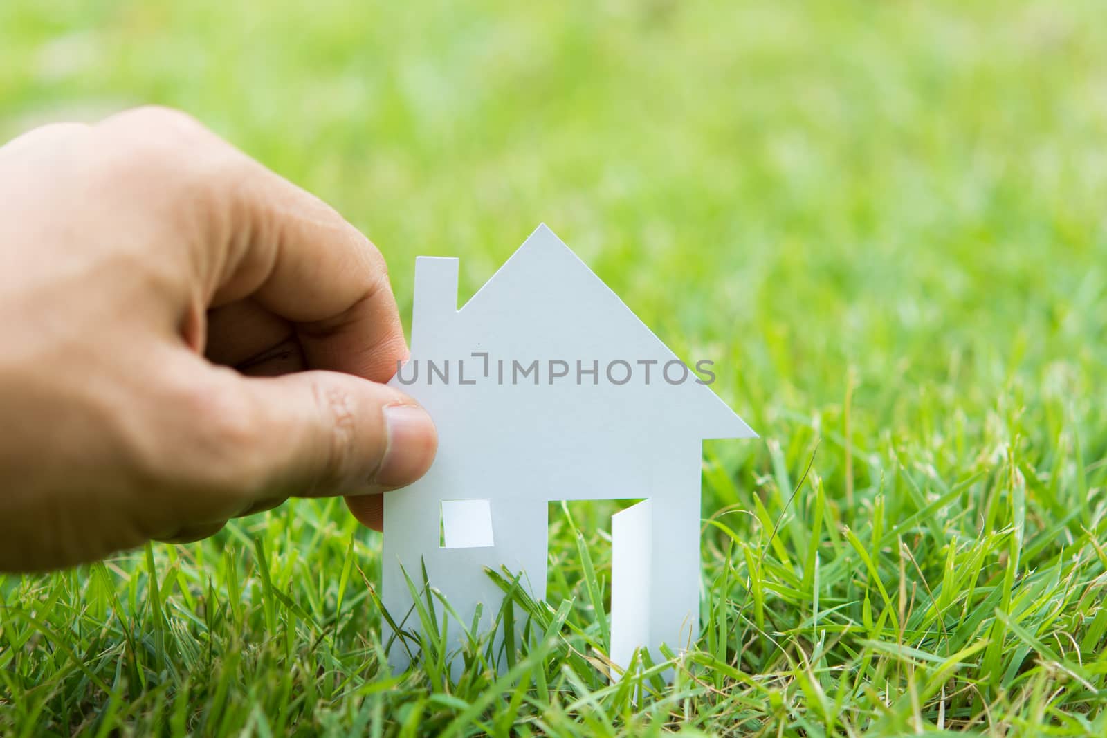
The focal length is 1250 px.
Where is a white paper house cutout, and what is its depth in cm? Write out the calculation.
Position in the image: (548, 445)
Endpoints: (501, 269), (618, 664)
Apparent size = sqrt((618 - 501)^2 + (664 - 269)^2) = 412 px
True size ≈ 7.0 cm
Distance from the camera = focal length * true size / apparent size = 1250 * 7.0 / 412 = 21.2 cm
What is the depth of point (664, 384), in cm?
21.2
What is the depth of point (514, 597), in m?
0.214
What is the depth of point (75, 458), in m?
0.169
